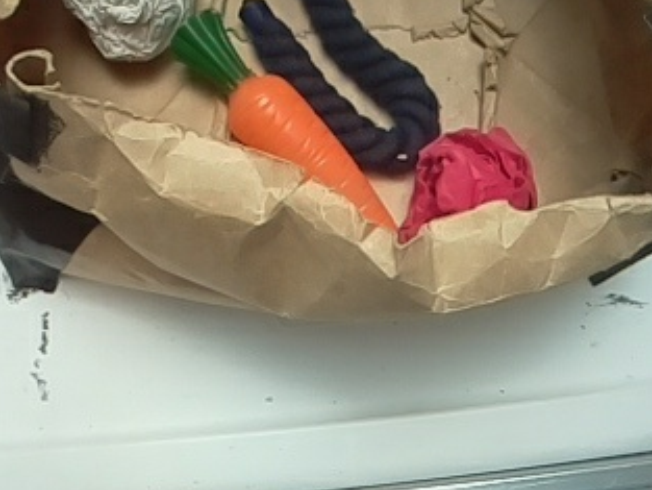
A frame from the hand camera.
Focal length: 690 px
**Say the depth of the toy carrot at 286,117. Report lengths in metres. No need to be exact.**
0.27m.

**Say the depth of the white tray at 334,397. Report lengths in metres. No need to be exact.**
0.28m.

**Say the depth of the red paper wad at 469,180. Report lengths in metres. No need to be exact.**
0.28m.

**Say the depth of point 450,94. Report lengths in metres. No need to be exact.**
0.30m.

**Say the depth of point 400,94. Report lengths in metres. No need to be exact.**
0.29m.

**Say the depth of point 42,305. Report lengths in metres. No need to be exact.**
0.28m.

